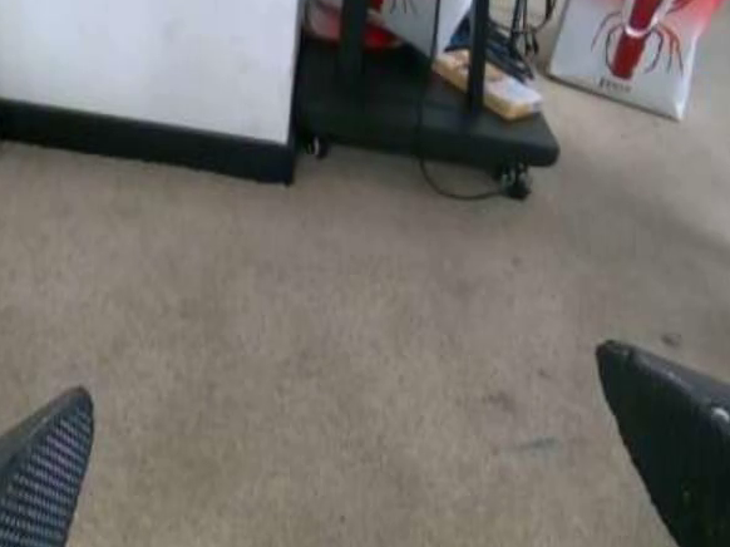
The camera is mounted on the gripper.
In terms of distance to the camera, between the spot at x=269, y=545 and the spot at x=47, y=113 the larger belongs to the spot at x=47, y=113.
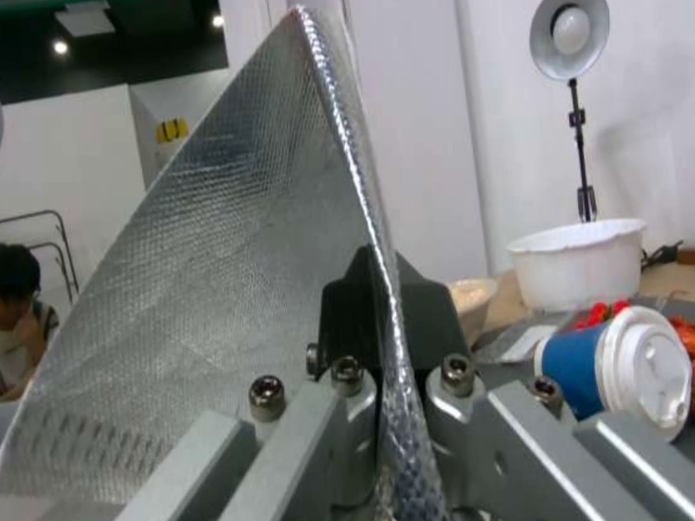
In terms of distance to the camera, between the spot at x=78, y=36 and the spot at x=264, y=292 the larger belongs to the spot at x=78, y=36.
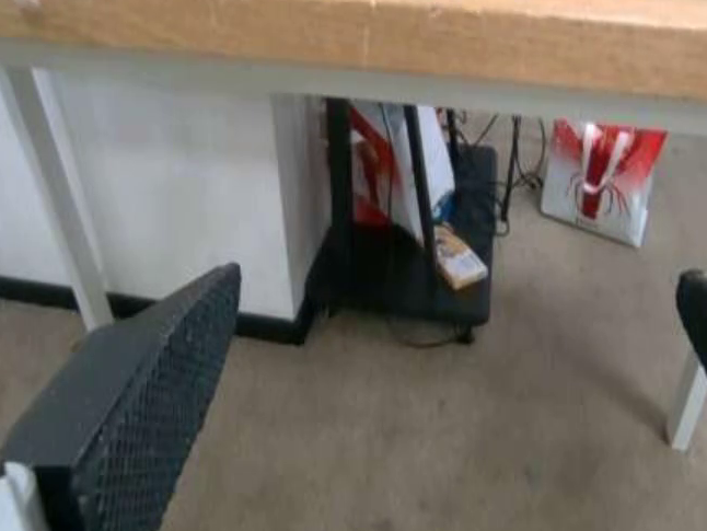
In terms of distance to the camera, between the spot at x=445, y=199 and the spot at x=198, y=120 the larger belongs to the spot at x=445, y=199.
